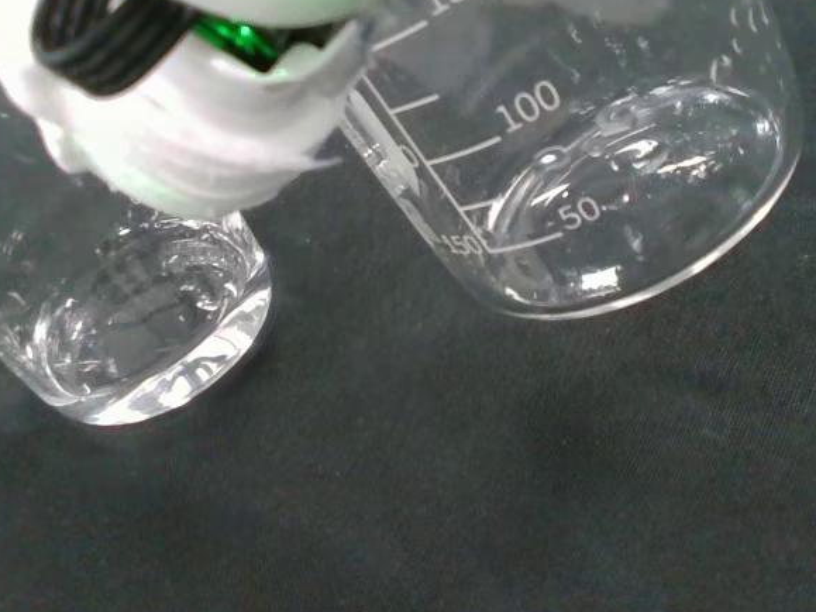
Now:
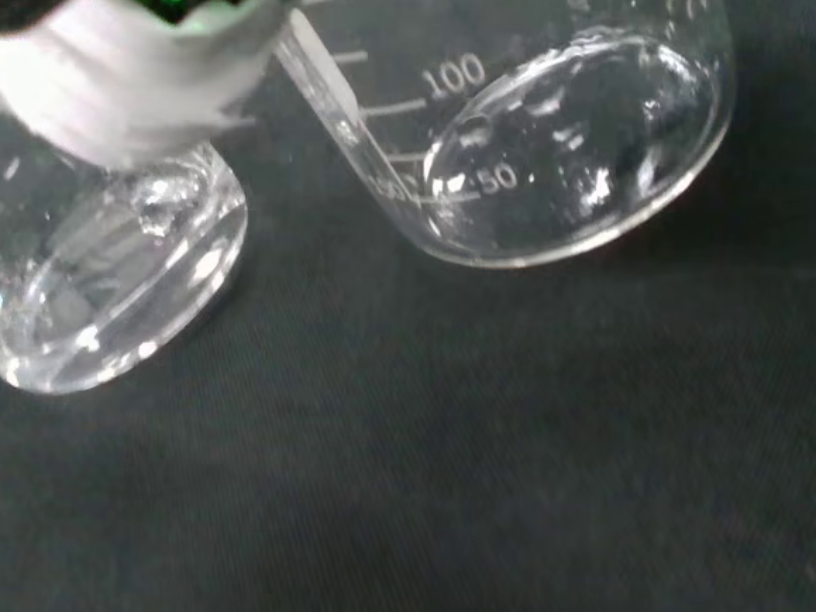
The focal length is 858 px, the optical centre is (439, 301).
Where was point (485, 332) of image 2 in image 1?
[478, 431]
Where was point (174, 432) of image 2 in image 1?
[213, 478]
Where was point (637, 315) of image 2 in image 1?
[595, 436]
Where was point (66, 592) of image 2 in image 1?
[125, 605]
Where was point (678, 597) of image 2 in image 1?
out of view
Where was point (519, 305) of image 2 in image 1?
[505, 412]
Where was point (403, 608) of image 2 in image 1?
out of view
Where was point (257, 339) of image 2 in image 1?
[284, 405]
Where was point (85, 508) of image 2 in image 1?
[136, 534]
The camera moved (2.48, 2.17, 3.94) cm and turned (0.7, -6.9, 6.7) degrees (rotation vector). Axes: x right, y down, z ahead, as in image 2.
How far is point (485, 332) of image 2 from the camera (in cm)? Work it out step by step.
Same point in image 1: (478, 431)
Lens distortion: small
Without the rotation = (478, 431) rotated by (-0.7, 6.9, -6.7) degrees = (598, 432)
Shift in x = 598 - 485 = 113 px
Pixels from centre = 598 - 439 = 159 px
Depth = (focal length * move right - pixels from centre * move ahead) / shift = (858 * 2.48 - 159 * 3.94) / 113 = (2127.84 - 626.46) / 113 = 1501.38 / 113 = 13.3 cm
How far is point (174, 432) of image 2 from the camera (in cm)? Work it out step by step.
Same point in image 1: (213, 478)
Lens distortion: small
Without the rotation = (213, 478) rotated by (-0.7, 6.9, -6.7) degrees = (342, 504)
Shift in x = 342 - 174 = 168 px
Pixels from centre = 342 - 439 = -97 px
Depth = (focal length * move right - pixels from centre * move ahead) / shift = (858 * 2.48 - (-97) * 3.94) / 168 = (2127.84 - (-382.18)) / 168 = 2510.02 / 168 = 14.9 cm
